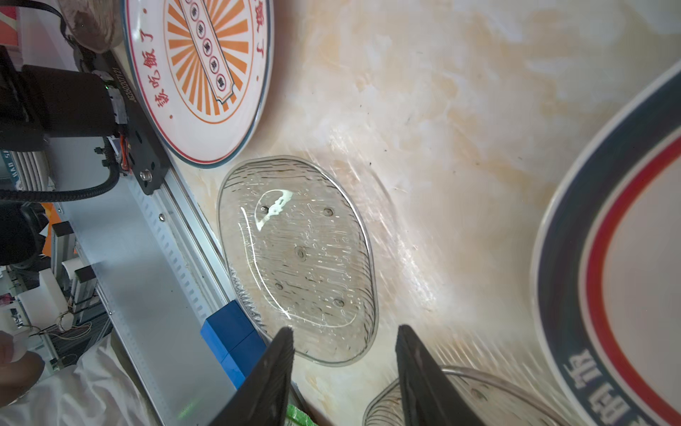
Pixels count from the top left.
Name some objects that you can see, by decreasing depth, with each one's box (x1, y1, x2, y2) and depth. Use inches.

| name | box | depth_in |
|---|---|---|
| blue block | [200, 301, 266, 388] | 9.4 |
| clear glass plate | [218, 157, 378, 366] | 7.6 |
| white plate | [122, 0, 273, 167] | 7.6 |
| clear glass plate | [363, 366, 567, 426] | 5.4 |

